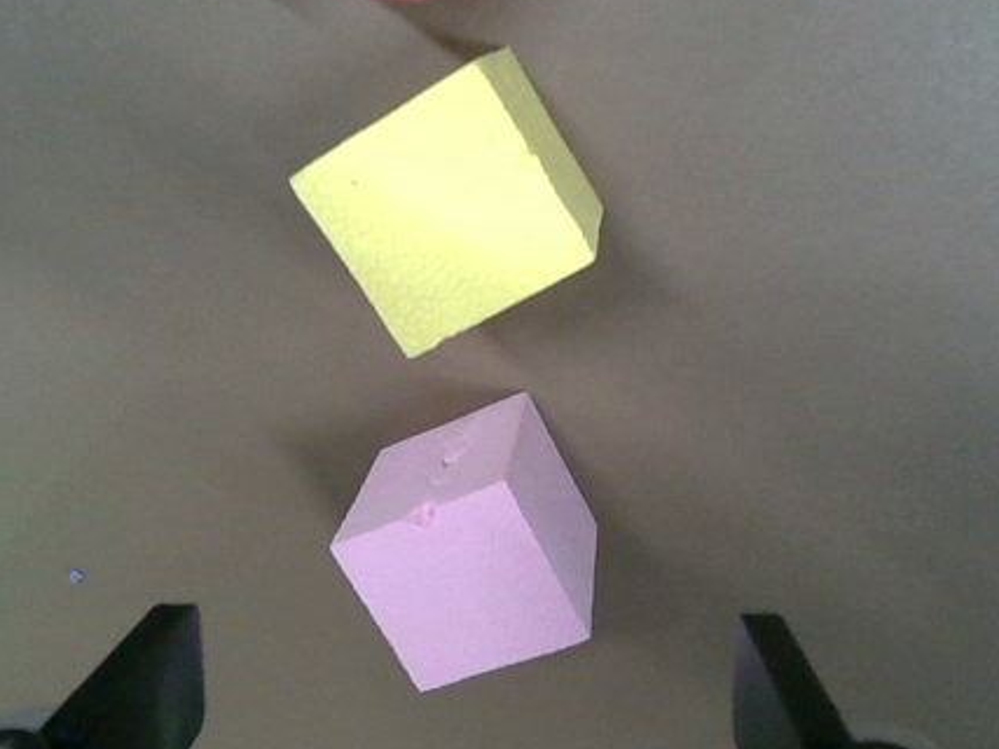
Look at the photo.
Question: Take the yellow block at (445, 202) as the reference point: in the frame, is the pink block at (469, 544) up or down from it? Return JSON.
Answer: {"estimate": "down"}

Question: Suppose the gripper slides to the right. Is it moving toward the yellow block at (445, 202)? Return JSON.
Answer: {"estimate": false}

